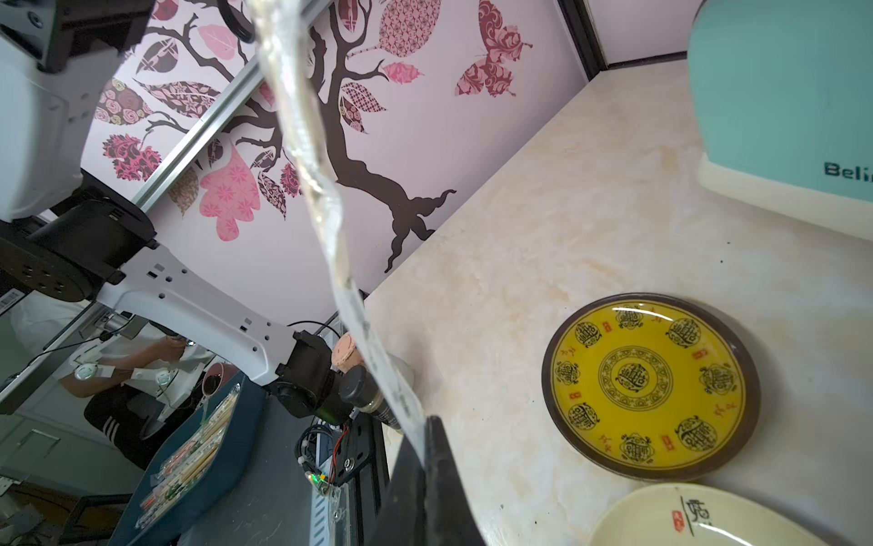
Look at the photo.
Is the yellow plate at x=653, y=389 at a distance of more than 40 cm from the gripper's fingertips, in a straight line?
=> no
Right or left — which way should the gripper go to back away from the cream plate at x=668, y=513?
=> left
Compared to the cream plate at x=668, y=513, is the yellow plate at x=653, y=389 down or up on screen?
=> up
